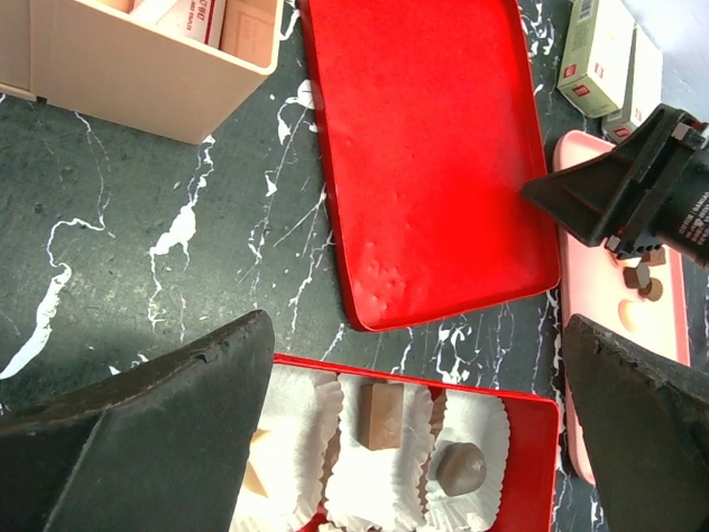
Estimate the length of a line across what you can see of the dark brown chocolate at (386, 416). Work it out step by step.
True span ≈ 2.4 cm
Opposite edges: (359, 416), (402, 417)
Span in the image = √((402 − 359)² + (417 − 416)²) = 43 px
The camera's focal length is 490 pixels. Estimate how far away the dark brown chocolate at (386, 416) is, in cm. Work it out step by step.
Distance = focal length × true span / span in the image = 490 × 2.4 / 43 = 27.3 cm
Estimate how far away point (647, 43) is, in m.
0.498
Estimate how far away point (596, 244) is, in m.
0.336
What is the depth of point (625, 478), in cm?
10.4
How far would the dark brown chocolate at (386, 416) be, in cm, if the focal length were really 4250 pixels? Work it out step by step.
Distance = focal length × true span / span in the image = 4250 × 2.4 / 43 = 237.2 cm
